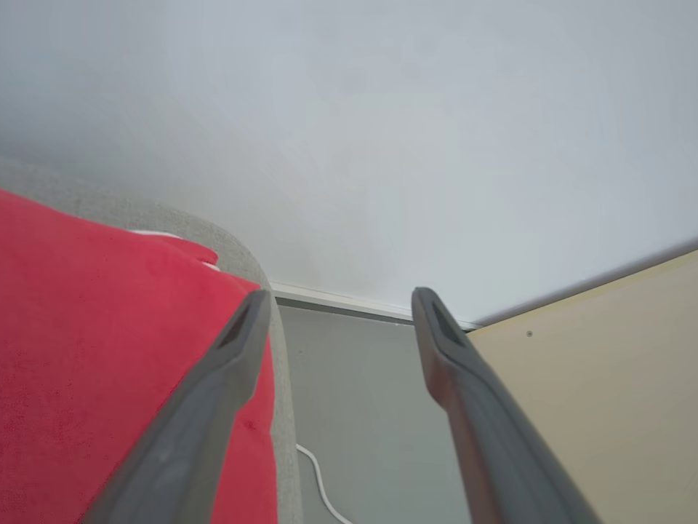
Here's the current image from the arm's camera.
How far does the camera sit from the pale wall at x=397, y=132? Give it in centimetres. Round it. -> 33
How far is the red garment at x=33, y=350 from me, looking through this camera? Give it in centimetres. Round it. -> 12
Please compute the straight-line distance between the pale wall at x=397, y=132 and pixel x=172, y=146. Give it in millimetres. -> 198
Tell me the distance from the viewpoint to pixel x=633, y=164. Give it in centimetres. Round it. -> 41
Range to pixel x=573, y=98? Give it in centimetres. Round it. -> 33
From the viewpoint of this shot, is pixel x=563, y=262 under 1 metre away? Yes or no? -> Yes
